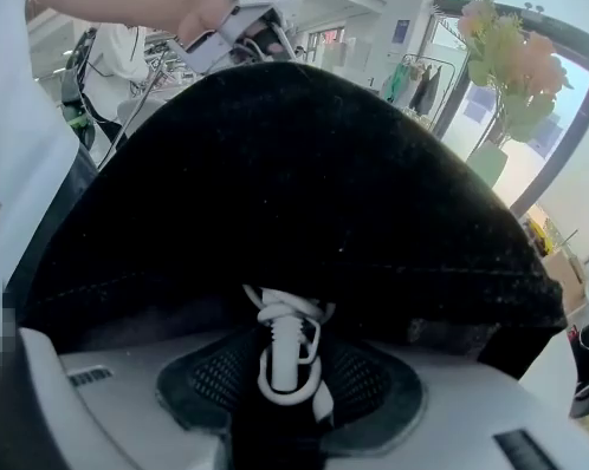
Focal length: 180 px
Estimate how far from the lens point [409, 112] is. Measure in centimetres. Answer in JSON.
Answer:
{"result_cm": 229.6}
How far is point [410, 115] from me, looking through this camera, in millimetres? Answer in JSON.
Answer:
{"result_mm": 2323}
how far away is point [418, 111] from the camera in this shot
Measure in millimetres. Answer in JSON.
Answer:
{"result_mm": 1934}
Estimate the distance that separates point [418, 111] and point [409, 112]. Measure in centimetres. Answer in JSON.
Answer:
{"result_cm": 46.7}
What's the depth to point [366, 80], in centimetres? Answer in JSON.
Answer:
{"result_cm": 272.7}
